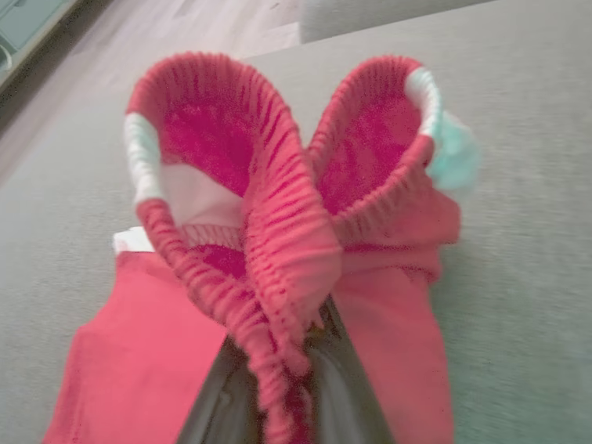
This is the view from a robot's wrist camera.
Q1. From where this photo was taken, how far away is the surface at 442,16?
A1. approx. 31.8 cm

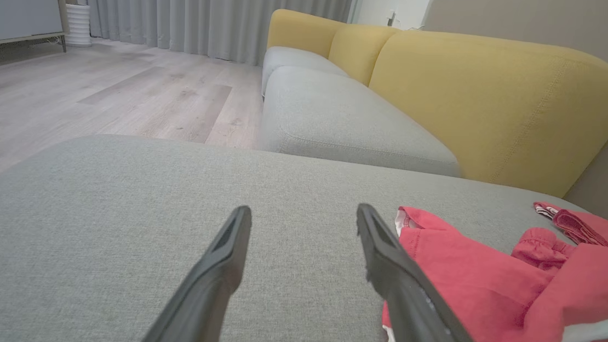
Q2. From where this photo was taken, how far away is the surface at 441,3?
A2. approx. 158.2 cm

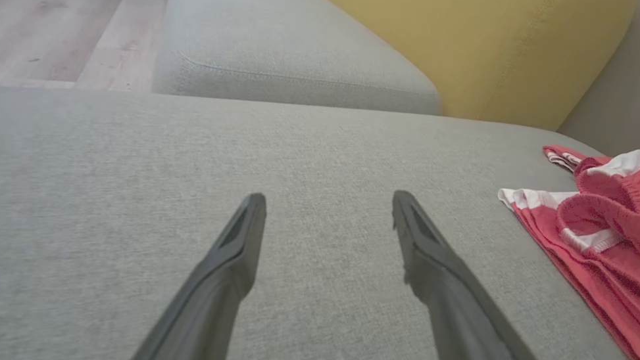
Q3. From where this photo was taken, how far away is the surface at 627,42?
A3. approx. 64.8 cm

